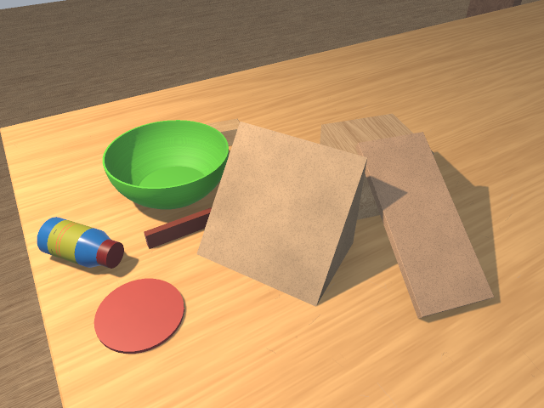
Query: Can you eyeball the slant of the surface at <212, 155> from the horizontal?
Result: 58 degrees
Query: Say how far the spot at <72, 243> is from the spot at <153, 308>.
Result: 0.117 meters
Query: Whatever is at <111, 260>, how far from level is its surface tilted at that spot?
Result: 90 degrees
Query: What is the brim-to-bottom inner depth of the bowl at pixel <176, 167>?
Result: 0.058 meters
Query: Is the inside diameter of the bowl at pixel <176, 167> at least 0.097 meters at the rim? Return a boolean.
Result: True
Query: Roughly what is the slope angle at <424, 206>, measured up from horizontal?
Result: 29 degrees
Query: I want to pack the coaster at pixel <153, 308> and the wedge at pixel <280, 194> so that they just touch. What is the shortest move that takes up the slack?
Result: 0.052 meters
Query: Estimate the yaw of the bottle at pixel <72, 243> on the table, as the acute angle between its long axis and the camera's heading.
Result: 69 degrees
